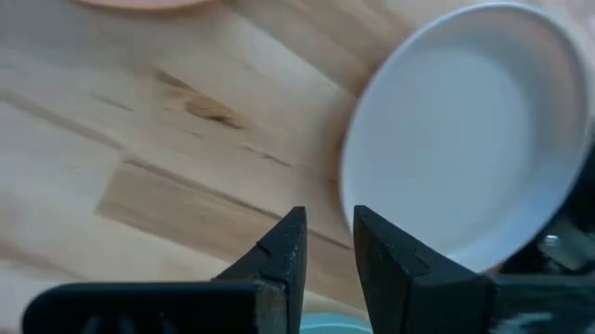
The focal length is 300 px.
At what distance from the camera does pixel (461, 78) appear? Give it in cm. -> 19.6 centimetres, roughly.
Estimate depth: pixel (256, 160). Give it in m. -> I'd say 0.179 metres.
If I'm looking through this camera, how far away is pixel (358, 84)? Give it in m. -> It's roughly 0.180 metres from the lens.
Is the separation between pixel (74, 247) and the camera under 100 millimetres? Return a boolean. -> false
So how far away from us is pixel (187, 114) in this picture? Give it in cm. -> The depth is 16.1 centimetres.
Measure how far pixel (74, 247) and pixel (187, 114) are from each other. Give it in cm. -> ~9.9 centimetres
